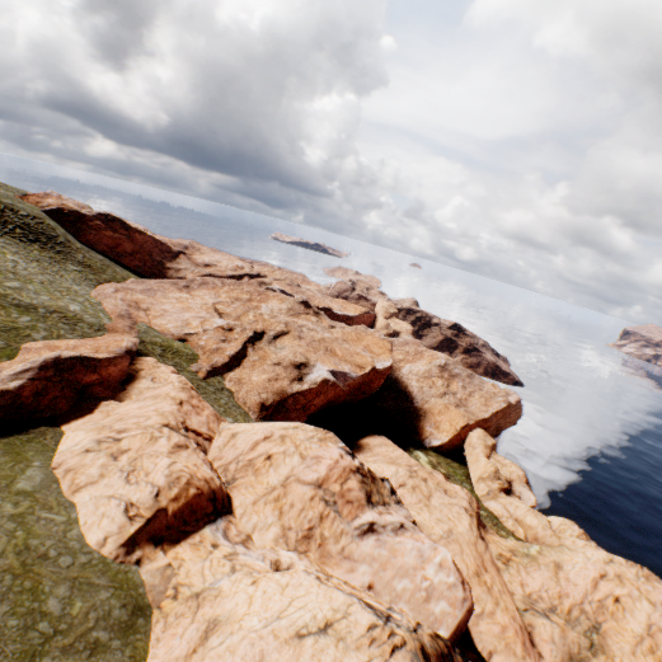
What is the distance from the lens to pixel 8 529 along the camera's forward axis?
1611 centimetres

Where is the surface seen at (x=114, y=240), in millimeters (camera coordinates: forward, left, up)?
(67720, 35472, 14727)

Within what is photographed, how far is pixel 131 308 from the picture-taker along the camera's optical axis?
4668 cm

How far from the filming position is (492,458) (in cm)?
5203

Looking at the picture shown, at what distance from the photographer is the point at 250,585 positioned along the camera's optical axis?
15.6 m

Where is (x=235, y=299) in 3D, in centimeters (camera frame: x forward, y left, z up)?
(6591, 1528, 500)

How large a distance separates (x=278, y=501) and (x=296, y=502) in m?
1.03

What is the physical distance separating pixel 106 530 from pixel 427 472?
28124mm

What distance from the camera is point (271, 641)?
12.6 metres

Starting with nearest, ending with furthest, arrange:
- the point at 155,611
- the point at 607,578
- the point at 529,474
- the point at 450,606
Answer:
the point at 155,611 → the point at 450,606 → the point at 607,578 → the point at 529,474

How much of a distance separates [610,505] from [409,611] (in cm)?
5132

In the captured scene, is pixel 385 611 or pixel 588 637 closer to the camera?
pixel 385 611

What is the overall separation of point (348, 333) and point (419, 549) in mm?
39254

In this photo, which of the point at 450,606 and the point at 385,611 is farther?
the point at 450,606

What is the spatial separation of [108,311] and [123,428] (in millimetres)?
22604

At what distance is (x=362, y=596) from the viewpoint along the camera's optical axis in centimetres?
1510

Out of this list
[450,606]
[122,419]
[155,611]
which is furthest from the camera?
[122,419]

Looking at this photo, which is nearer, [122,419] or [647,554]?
[122,419]

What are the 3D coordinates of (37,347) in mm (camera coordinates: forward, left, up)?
(29360, 20827, -1228)

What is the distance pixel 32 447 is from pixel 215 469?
9.50m

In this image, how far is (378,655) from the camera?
1212cm

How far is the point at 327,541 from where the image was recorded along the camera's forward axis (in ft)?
72.8

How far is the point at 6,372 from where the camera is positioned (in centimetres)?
2373
